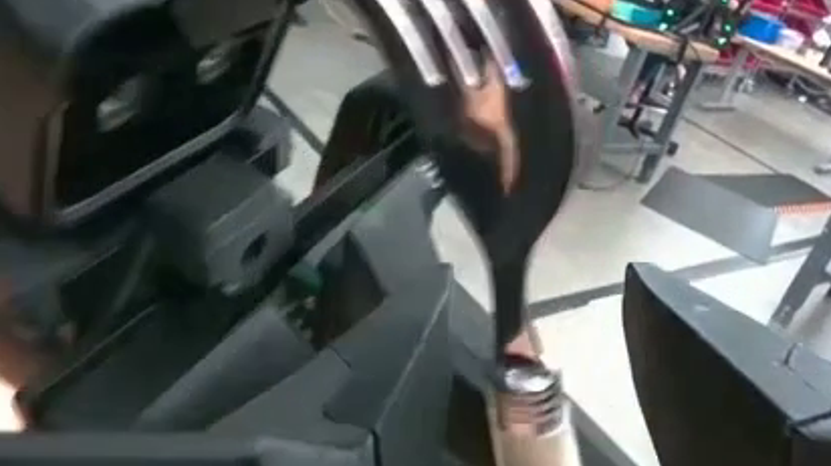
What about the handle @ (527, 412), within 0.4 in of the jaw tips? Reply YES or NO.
NO.

